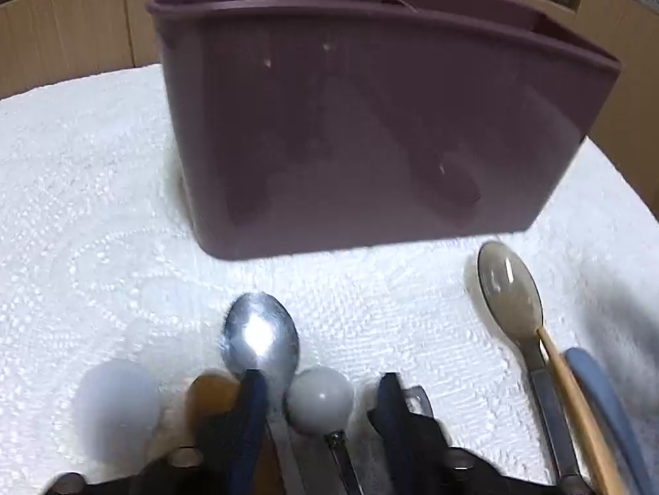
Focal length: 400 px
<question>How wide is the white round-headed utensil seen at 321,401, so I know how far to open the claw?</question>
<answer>approximately 21 millimetres</answer>
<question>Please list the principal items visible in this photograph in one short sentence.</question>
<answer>A purple container, several spoons and other utensils, a white textured table covering, and part of a dark gripper are visible.</answer>
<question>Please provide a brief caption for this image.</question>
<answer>Assorted utensils before a purple container</answer>
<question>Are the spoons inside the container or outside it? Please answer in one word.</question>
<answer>Outside</answer>
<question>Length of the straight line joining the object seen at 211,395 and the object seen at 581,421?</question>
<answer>approximately 141 millimetres</answer>
